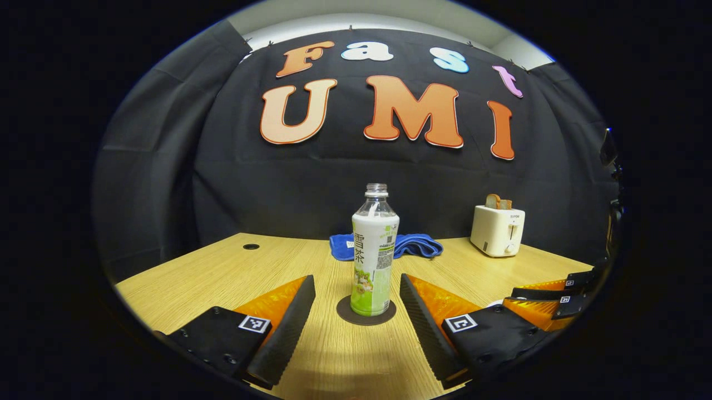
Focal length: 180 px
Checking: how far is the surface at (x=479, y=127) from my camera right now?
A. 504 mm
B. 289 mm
A.
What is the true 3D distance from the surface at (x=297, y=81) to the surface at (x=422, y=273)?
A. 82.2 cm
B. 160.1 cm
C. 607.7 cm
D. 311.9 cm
A.
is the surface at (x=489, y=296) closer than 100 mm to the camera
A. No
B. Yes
A.
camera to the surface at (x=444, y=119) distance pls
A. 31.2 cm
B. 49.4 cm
B.
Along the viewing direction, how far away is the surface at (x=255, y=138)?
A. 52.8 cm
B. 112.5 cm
A.
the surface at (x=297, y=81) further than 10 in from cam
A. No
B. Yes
B.
